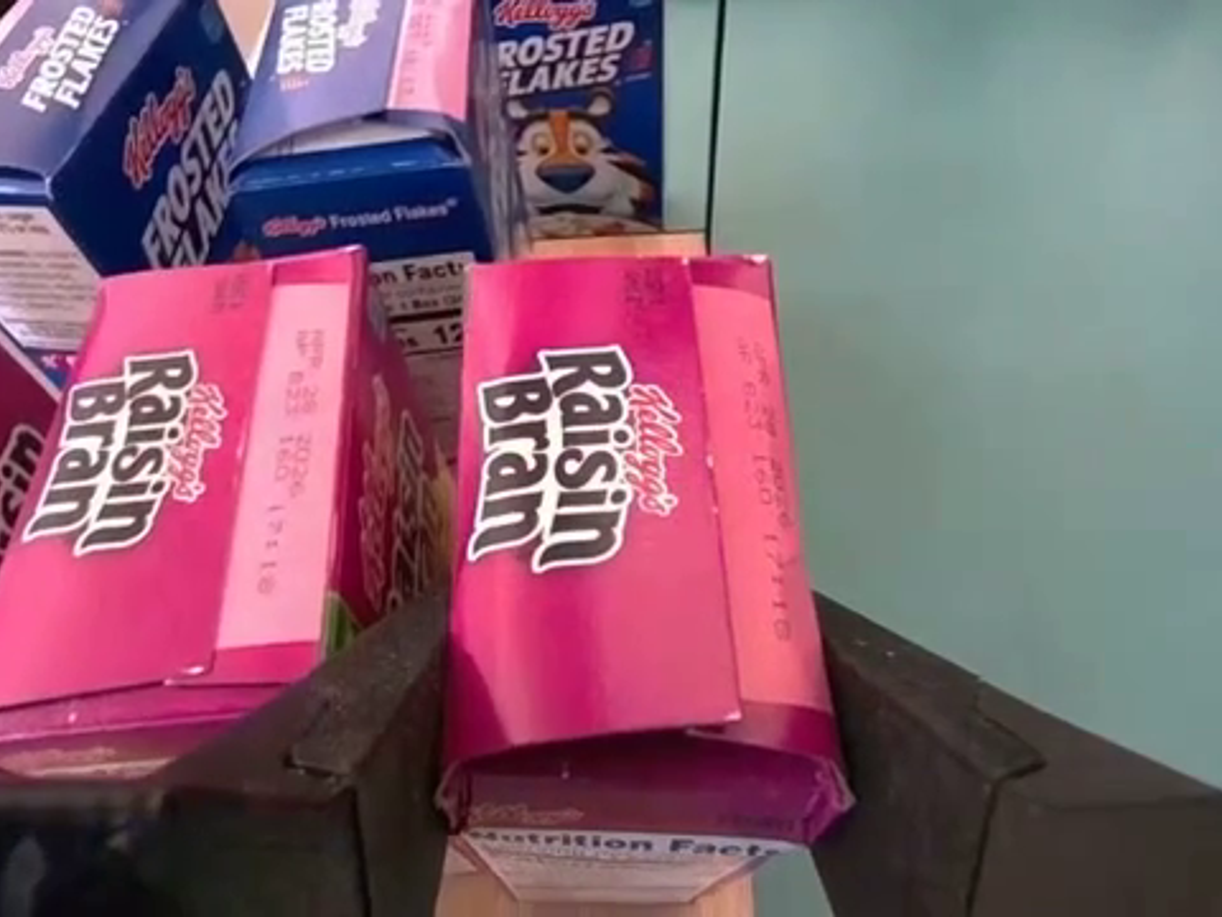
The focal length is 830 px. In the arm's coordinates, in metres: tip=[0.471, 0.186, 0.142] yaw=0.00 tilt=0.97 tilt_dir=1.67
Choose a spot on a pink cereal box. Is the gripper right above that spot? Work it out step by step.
Pink cereal box: pixel (625, 548)
Going straight down, the gripper lands at: (618, 611)
Offset right in the image ~ 0.003 m
Offset up in the image ~ -0.007 m, after correcting for the viewing angle (in raw pixels, the point is above the landing spot)
Image right, in the arm's axes = (cos(yaw), sin(yaw)) = (cos(0.00), sin(0.00)) = (1.000, 0.000)
Image up, in the arm's axes = (-sin(yaw), cos(yaw)) = (0.000, 1.000)
Move = offset right * image right + offset up * image up = 0.003 * (1.000, 0.000) + (-0.007) * (0.000, 1.000) = (0.003, -0.007) m
Target = tip + move = (0.471, 0.186) + (0.003, -0.007) = (0.474, 0.179) m
Length of the move = sqrt(0.003**2 + (-0.007)**2) = 0.008 m
Lined up (within 0.02 m)? 0.008 < 0.02, so yes
